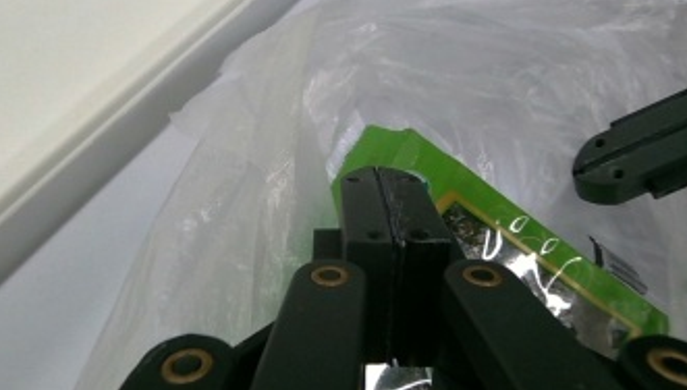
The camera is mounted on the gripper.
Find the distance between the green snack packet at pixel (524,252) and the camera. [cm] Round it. Estimated at 17 cm.
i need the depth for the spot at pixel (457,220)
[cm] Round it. It's about 17 cm away.
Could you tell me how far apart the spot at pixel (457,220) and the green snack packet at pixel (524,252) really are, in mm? Just about 30 mm.
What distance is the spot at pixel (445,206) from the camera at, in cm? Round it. About 17 cm from the camera.
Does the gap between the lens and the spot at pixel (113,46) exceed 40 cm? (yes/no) no
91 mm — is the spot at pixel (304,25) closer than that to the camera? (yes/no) no
